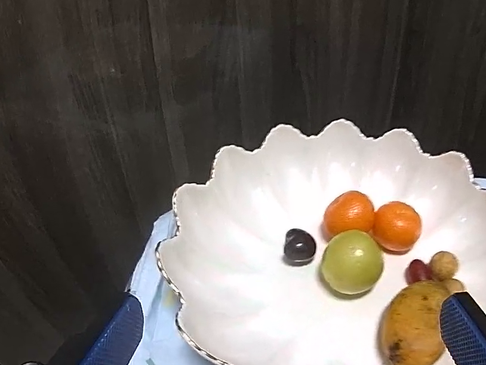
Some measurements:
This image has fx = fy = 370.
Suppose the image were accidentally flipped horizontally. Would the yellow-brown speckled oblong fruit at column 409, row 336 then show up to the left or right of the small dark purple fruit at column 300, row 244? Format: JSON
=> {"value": "left"}
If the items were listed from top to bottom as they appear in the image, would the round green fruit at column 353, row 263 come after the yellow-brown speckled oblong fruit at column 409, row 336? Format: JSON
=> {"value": "no"}
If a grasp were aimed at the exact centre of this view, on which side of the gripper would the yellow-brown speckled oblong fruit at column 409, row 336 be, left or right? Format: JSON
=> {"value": "right"}
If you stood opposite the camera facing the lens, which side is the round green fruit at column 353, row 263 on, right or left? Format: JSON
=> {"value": "left"}
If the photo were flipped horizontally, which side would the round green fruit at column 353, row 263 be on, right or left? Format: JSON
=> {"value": "left"}
